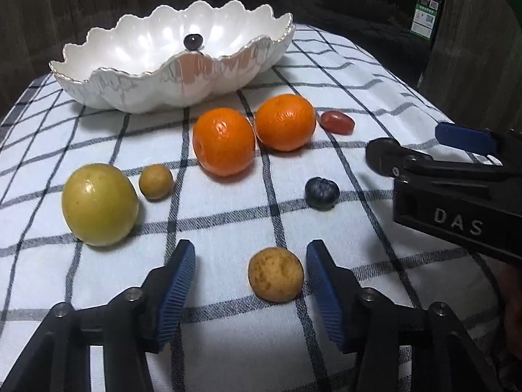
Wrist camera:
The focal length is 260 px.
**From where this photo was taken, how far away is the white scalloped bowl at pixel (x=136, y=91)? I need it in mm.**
176 mm

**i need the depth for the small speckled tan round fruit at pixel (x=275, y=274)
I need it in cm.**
11 cm

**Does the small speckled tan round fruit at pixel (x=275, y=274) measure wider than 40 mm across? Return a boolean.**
false

